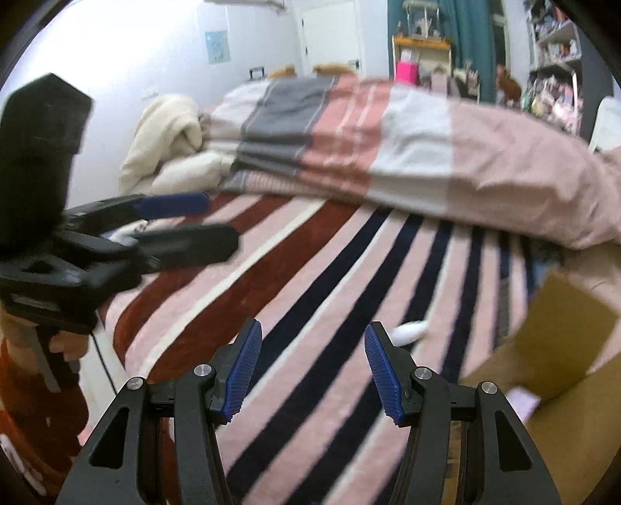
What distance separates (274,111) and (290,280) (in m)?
0.471

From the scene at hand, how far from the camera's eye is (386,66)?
77.87 inches

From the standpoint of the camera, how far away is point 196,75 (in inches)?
62.13

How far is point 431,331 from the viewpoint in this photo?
0.279 metres

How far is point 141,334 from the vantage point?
30.7cm

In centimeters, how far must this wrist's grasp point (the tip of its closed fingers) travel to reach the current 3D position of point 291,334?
18.0

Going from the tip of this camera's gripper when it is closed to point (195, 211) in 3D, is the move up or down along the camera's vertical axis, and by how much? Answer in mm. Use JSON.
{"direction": "up", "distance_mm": 78}

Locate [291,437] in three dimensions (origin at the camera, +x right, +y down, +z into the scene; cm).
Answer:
(-2.0, 18.3, 20.5)

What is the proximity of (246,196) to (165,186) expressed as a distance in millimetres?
259

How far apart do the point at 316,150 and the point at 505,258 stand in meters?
0.467

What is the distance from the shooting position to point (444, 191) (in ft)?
1.273

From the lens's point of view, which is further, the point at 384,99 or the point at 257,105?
the point at 257,105

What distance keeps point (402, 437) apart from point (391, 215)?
0.413m

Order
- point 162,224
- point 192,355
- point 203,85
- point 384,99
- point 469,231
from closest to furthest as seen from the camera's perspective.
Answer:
point 192,355 → point 469,231 → point 384,99 → point 162,224 → point 203,85

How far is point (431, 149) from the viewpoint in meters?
0.388

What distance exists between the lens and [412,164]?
0.407 meters

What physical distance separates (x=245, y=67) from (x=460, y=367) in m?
2.988

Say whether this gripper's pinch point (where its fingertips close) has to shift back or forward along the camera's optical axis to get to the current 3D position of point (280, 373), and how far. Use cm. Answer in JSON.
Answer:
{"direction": "forward", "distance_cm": 13.3}

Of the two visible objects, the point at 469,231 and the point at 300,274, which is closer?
the point at 300,274

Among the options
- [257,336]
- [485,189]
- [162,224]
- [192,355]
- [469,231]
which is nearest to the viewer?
[257,336]

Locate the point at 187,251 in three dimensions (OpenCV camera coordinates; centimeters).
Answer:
(-4.8, -0.5, 8.6)

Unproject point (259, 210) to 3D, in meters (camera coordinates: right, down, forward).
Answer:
(-0.112, -0.121, 0.521)

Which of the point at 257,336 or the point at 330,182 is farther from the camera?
the point at 330,182

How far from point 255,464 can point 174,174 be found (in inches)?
26.62

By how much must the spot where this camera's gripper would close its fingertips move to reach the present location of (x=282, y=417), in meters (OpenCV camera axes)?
(-0.031, 0.130, 0.094)

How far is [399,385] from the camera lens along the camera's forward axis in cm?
6.9

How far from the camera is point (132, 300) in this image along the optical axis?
35.6 centimetres
